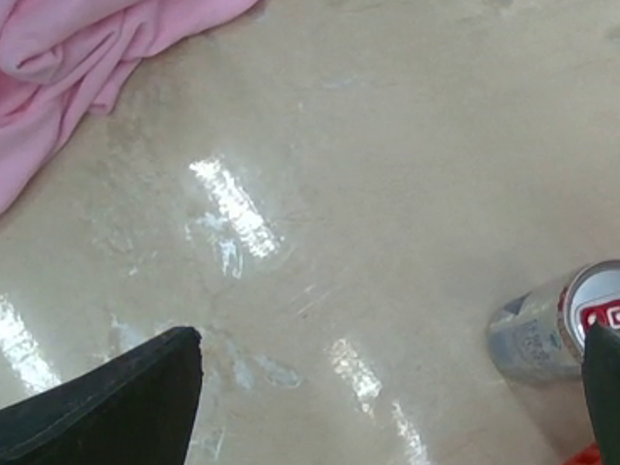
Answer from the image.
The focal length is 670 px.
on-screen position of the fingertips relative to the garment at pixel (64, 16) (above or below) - Below
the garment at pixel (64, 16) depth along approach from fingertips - 24.6 cm
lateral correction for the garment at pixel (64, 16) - Left 17.8 cm
